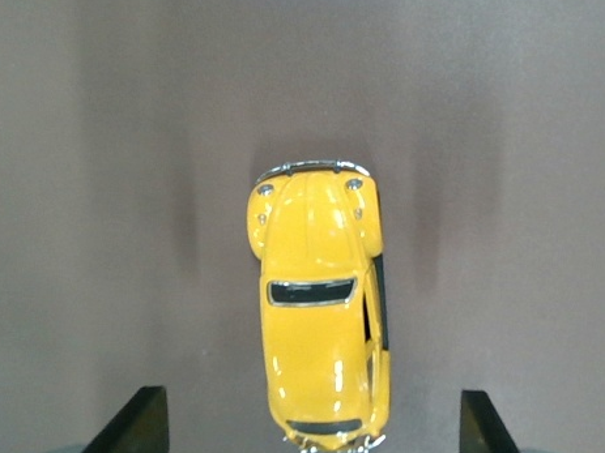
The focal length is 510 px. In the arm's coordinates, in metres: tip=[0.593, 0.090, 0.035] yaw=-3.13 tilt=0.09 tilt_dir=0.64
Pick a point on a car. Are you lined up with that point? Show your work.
Car: at (320, 323)
Where the gripper would land: (319, 399)
Offset right in the image ≈ 0.000 m
Offset up in the image ≈ 0.026 m
Image right, in the arm's axes = (cos(yaw), sin(yaw)) = (cos(-3.13), sin(-3.13)) = (-1.000, -0.012)
Image up, in the arm's axes = (-sin(yaw), cos(yaw)) = (0.012, -1.000)
Move = offset right · image right + offset up · image up = 0.000 · (-1.000, -0.012) + 0.026 · (0.012, -1.000) = (0.000, -0.026) m
Goal = tip + move = (0.593, 0.090) + (0.000, -0.026) = (0.593, 0.064) m
Distance to move = √(0.000² + (-0.026)²) = 0.026 m
Lined up (within 0.02 m)? 0.026 ≥ 0.02, so no
